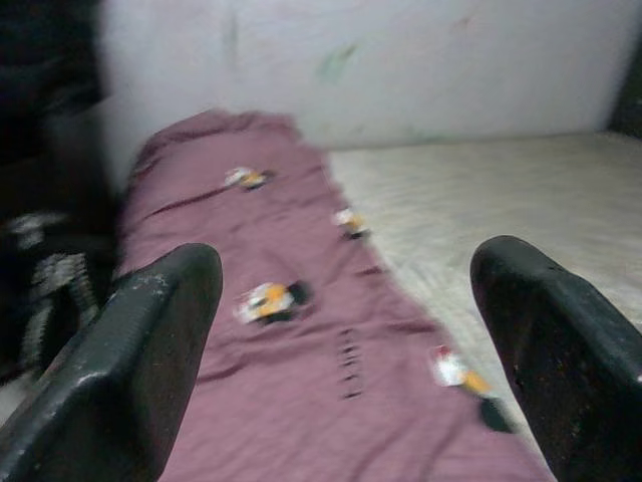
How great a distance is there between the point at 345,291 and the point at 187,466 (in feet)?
1.11

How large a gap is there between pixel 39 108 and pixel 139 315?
964 mm

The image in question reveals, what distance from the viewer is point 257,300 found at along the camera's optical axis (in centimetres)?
66.3

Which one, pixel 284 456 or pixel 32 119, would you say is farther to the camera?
pixel 32 119

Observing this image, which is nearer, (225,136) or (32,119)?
(32,119)

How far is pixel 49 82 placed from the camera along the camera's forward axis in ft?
2.66

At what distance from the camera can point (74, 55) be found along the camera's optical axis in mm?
832

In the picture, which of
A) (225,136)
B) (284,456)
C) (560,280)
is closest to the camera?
(560,280)

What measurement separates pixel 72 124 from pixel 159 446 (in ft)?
3.48

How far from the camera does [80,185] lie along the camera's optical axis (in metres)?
0.95

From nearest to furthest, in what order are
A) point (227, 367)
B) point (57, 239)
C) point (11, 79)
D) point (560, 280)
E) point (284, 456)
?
point (560, 280), point (284, 456), point (227, 367), point (11, 79), point (57, 239)

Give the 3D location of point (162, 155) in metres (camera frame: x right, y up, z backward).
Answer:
(-0.441, 0.234, -1.102)

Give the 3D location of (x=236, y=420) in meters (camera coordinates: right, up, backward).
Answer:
(-0.105, -0.214, -0.485)

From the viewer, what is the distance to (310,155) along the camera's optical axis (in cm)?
116.5

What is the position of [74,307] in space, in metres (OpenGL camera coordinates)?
(-0.571, -0.152, -0.926)

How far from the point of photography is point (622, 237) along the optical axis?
907mm

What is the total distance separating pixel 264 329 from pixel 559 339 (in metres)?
0.56

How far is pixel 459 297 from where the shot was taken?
719mm

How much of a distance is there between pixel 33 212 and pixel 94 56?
36.7cm

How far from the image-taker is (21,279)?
0.93 metres

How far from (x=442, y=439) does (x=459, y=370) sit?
11.0 centimetres

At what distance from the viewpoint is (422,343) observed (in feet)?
1.92
